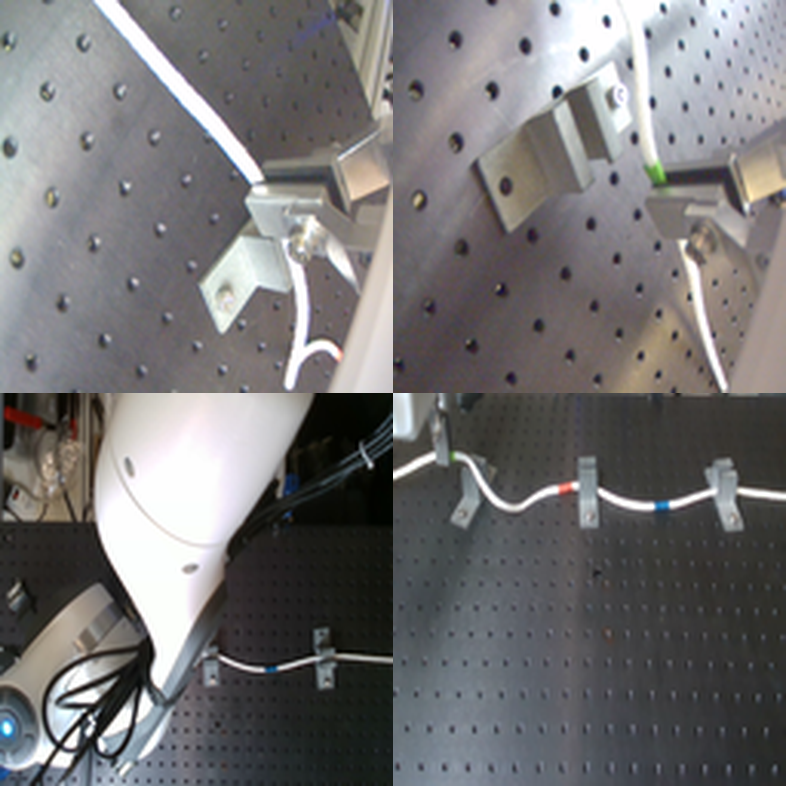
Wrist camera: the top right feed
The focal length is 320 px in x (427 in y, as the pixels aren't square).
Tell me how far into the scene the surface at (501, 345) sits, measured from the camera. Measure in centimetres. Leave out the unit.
14.4
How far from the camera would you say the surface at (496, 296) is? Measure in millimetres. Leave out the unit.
142
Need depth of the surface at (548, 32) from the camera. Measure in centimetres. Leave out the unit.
15.4
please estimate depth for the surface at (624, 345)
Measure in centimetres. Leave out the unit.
19.0
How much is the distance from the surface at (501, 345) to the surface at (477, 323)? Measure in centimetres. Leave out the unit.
1.5
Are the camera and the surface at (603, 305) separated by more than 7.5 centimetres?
yes
